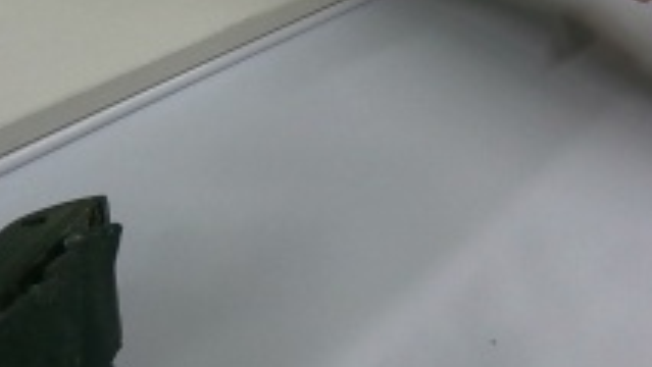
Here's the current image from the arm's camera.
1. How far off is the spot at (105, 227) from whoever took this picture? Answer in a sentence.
It's 0.091 meters away.
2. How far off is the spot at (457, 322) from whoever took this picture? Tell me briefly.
Close to 0.163 meters.
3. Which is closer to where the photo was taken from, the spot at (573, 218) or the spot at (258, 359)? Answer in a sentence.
That's the spot at (258, 359).
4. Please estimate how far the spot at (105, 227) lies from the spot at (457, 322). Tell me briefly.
Just about 0.099 meters.
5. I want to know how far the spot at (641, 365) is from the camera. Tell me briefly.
0.165 meters or so.
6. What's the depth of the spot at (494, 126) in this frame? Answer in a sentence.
It's about 0.211 meters away.
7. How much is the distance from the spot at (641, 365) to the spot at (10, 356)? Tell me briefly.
Around 0.152 meters.
